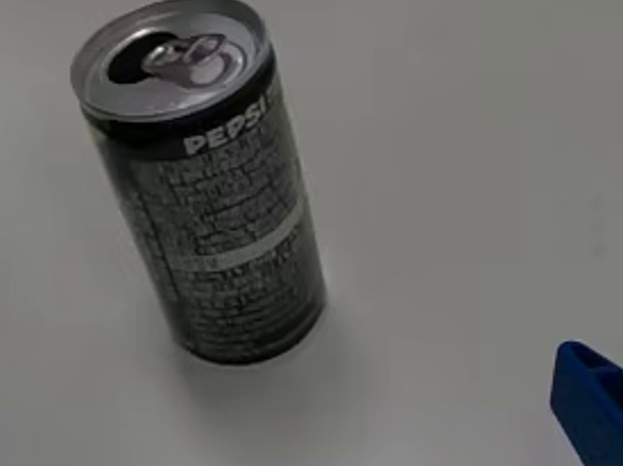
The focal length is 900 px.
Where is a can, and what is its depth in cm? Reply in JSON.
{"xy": [193, 127], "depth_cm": 21.1}
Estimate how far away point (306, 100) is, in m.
0.365
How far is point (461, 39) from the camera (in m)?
0.374
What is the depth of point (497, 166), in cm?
31.5
